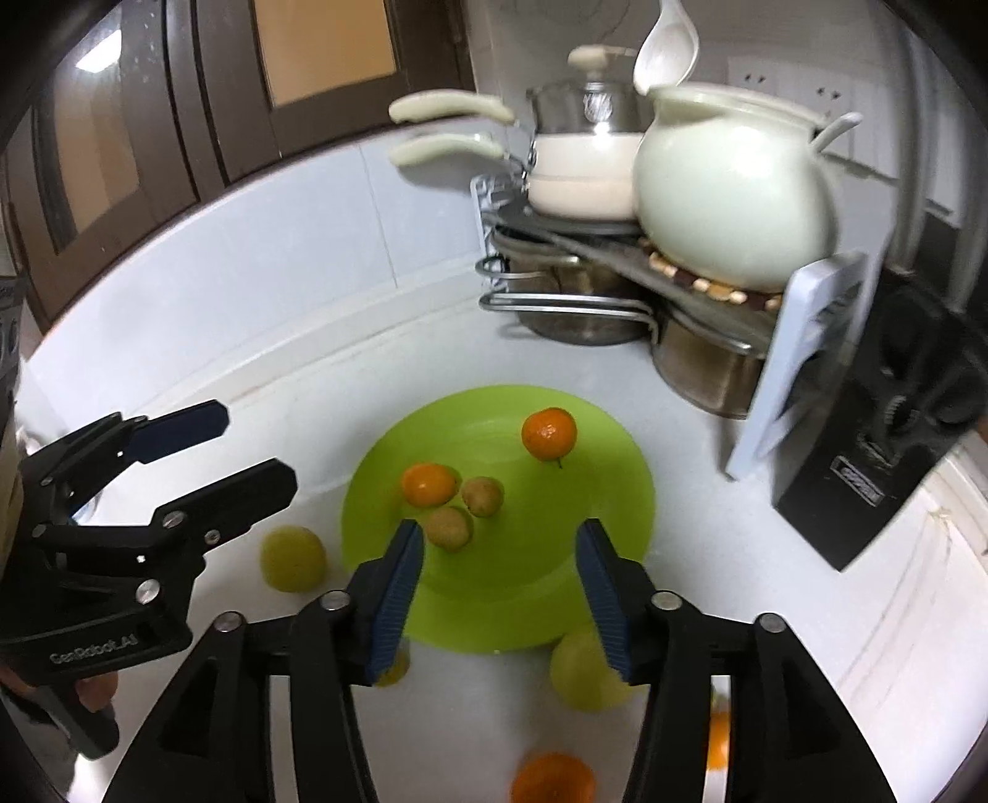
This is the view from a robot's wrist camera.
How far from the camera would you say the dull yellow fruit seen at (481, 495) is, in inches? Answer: 9.7 in or so.
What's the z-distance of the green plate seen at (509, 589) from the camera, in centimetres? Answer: I'd estimate 21.6 cm.
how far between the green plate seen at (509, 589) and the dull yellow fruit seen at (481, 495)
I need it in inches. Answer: 2.5 in
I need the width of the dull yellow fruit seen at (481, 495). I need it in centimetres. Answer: 2.8 cm
